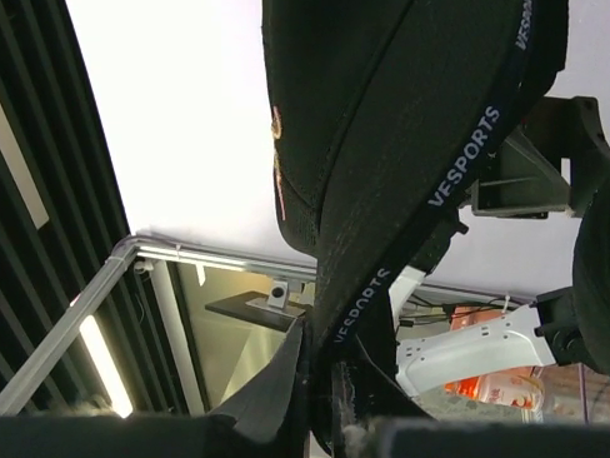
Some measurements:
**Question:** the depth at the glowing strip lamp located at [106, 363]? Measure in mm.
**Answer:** around 3177 millimeters

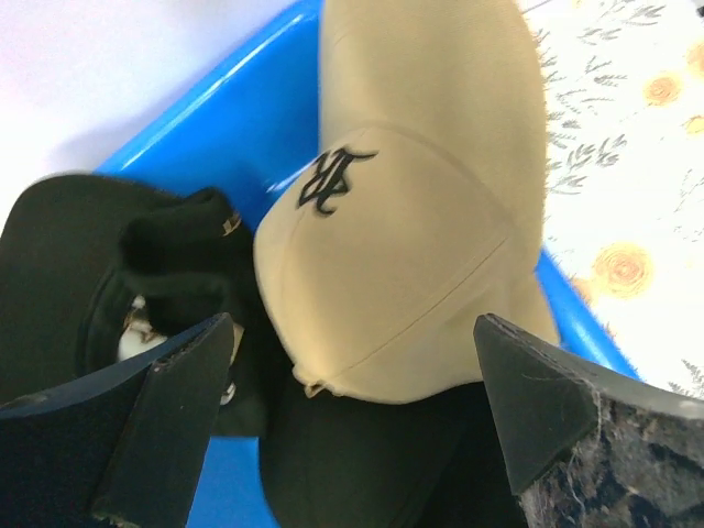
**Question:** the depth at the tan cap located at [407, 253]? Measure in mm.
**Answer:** around 196 millimeters

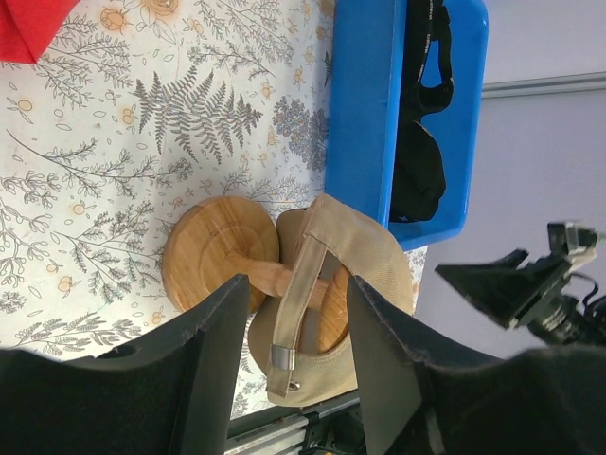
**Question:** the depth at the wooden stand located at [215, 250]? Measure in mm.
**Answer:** around 405 millimeters

